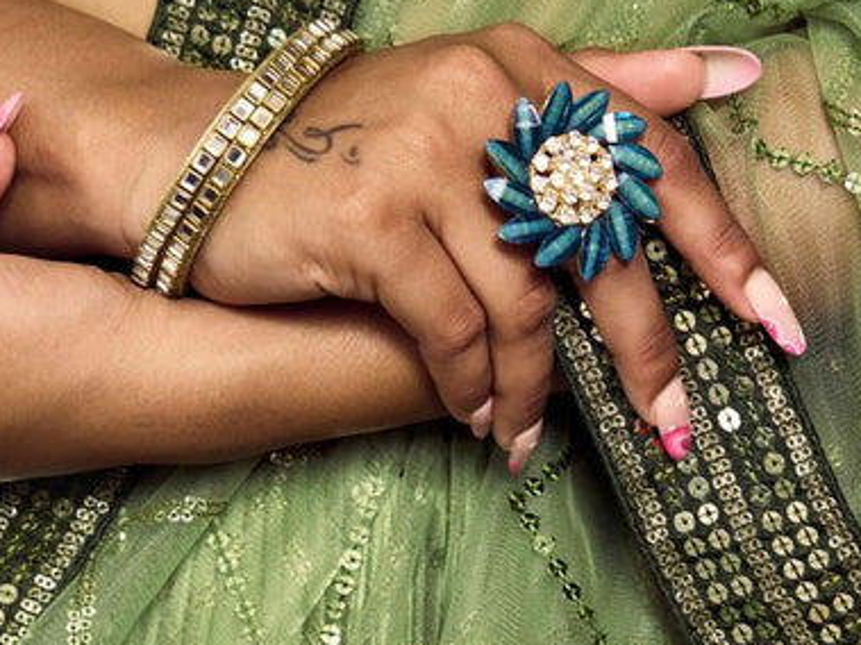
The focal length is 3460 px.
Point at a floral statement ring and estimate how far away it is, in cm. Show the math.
Pixel: (573, 180)
Edges: (562, 85), (589, 280)
Size in the image = sqrt((589 - 562)^2 + (280 - 85)^2) = 197 px
Actual size ≈ 4.1 cm
Depth = focal length * actual size / size in the image = 3460 * 4.1 / 197 = 72.0 cm
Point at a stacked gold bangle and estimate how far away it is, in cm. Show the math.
Pixel: (235, 151)
Edges: (137, 285), (328, 21)
Size in the image = sqrt((328 - 137)^2 + (285 - 21)^2) = 326 px
Actual size ≈ 6.9 cm
Depth = focal length * actual size / size in the image = 3460 * 6.9 / 326 = 73.2 cm
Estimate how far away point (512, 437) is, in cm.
74.1
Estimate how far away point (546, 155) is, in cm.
71.3
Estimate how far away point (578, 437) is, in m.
0.757
